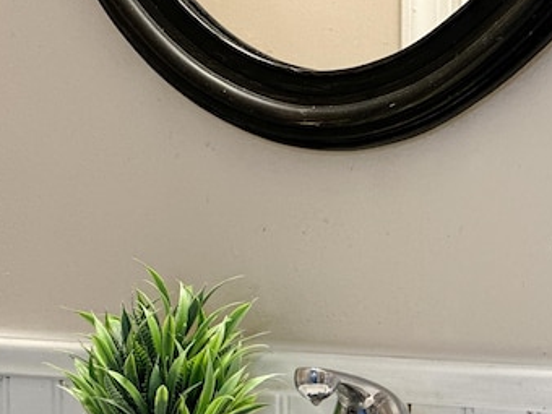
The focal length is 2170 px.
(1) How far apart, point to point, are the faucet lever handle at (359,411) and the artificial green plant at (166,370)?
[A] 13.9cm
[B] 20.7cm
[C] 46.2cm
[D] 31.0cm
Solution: [A]
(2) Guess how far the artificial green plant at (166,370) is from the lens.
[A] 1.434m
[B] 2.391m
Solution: [A]
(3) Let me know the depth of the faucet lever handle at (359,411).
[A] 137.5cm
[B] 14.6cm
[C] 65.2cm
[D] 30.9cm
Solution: [A]
